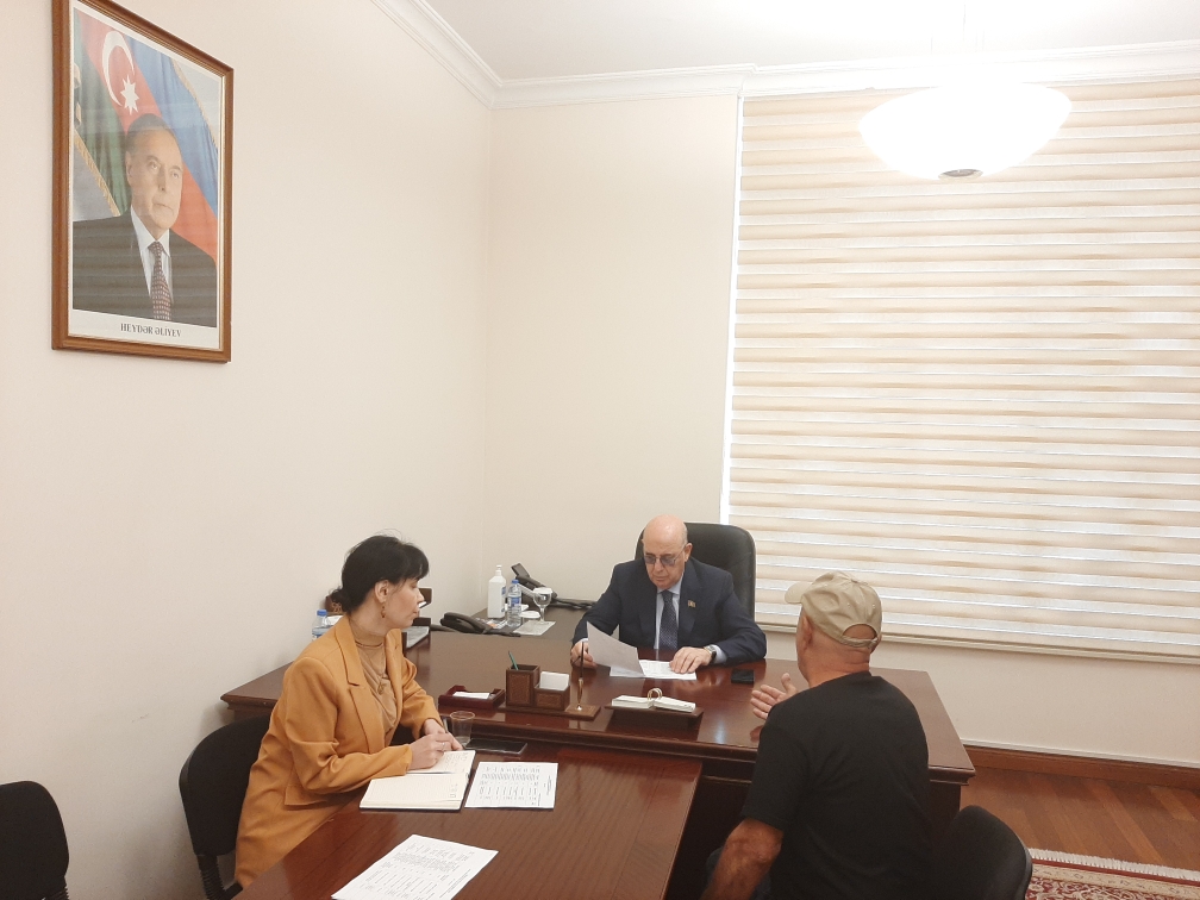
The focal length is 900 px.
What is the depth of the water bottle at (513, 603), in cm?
393.1
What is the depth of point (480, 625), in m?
3.800
